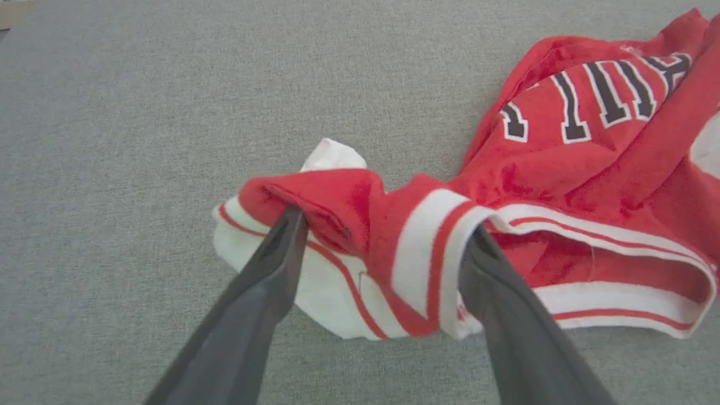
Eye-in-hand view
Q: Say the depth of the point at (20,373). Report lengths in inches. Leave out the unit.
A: 6.6
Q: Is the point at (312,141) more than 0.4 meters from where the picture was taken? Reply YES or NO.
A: NO
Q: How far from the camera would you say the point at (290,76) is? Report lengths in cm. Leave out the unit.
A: 23.6
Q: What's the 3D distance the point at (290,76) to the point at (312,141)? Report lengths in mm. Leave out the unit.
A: 59
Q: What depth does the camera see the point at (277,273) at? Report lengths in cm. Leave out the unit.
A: 8.1
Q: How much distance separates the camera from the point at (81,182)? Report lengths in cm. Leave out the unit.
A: 21.0
